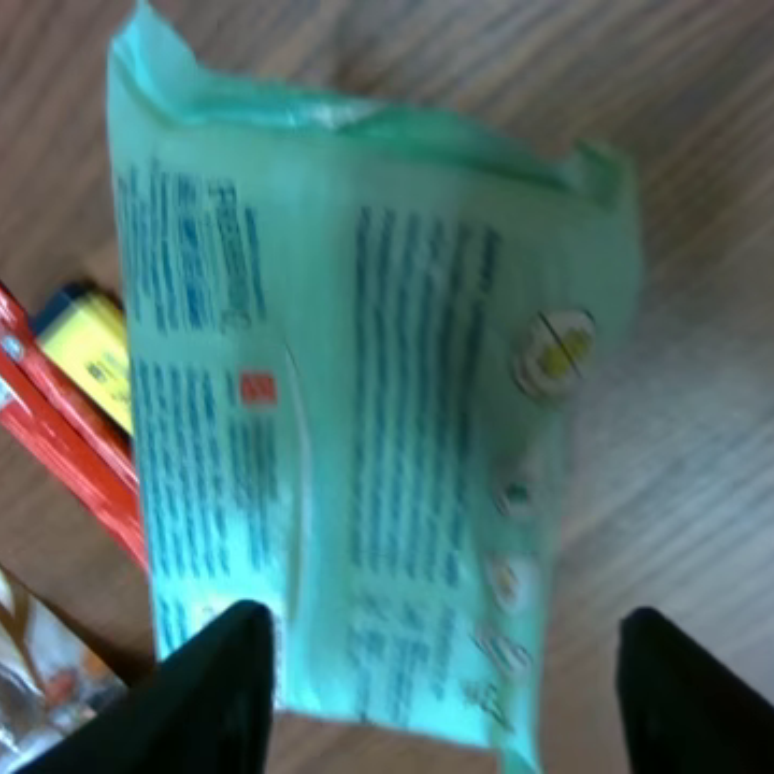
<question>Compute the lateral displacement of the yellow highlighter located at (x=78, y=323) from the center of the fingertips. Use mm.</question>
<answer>Best guess: 111 millimeters to the left.</answer>
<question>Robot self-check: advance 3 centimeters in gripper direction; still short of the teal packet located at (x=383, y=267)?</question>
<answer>no</answer>
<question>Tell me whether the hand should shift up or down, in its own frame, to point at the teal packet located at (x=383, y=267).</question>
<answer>It's up in the gripper's frame.</answer>
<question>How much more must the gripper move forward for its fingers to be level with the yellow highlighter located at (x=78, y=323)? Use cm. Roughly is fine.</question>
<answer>12 centimeters in the pointing direction.</answer>
